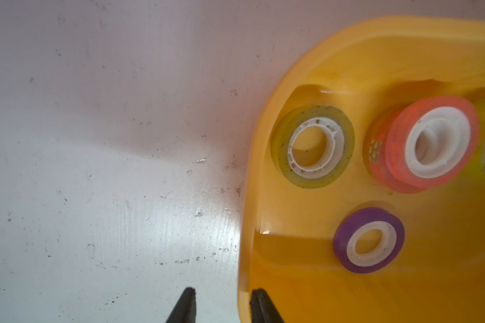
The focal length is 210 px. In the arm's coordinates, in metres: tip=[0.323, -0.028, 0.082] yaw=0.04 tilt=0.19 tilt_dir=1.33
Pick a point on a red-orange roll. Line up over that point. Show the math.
Red-orange roll: pixel (439, 103)
Spot straight below the gripper: (217, 225)
Offset right in the image: about 0.131 m
Offset up in the image: about 0.084 m
Image right, in the arm's axes = (cos(yaw), sin(yaw)) = (cos(0.04), sin(0.04)) = (0.999, 0.040)
Image up, in the arm's axes = (-sin(yaw), cos(yaw)) = (-0.040, 0.999)
Move = offset right * image right + offset up * image up = 0.131 * (0.999, 0.040) + 0.084 * (-0.040, 0.999) = (0.128, 0.089) m
New position = tip + move = (0.323, -0.028) + (0.128, 0.089) = (0.451, 0.061) m
Distance to move = sqrt(0.128^2 + 0.089^2) = 0.156 m
Lined up to begin with (within 0.02 m)? 0.156 >= 0.02, so no
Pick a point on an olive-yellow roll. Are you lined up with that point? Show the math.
Olive-yellow roll: pixel (280, 151)
Spot straight below the gripper: (217, 225)
Offset right in the image: about 0.040 m
Offset up in the image: about 0.056 m
Image right, in the arm's axes = (cos(yaw), sin(yaw)) = (cos(0.04), sin(0.04)) = (0.999, 0.040)
Image up, in the arm's axes = (-sin(yaw), cos(yaw)) = (-0.040, 0.999)
Move = offset right * image right + offset up * image up = 0.040 * (0.999, 0.040) + 0.056 * (-0.040, 0.999) = (0.038, 0.058) m
New position = tip + move = (0.323, -0.028) + (0.038, 0.058) = (0.361, 0.030) m
Distance to move = sqrt(0.038^2 + 0.058^2) = 0.069 m
Lined up (within 0.02 m)? 0.069 >= 0.02, so no
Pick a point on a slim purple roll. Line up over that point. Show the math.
Slim purple roll: pixel (340, 241)
Spot straight below the gripper: (217, 225)
Offset right in the image: about 0.098 m
Offset up in the image: about -0.013 m
Image right, in the arm's axes = (cos(yaw), sin(yaw)) = (cos(0.04), sin(0.04)) = (0.999, 0.040)
Image up, in the arm's axes = (-sin(yaw), cos(yaw)) = (-0.040, 0.999)
Move = offset right * image right + offset up * image up = 0.098 * (0.999, 0.040) + (-0.013) * (-0.040, 0.999) = (0.098, -0.009) m
New position = tip + move = (0.323, -0.028) + (0.098, -0.009) = (0.421, -0.037) m
Distance to move = sqrt(0.098^2 + (-0.009)^2) = 0.098 m
Lined up to begin with (within 0.02 m)? 0.098 >= 0.02, so no
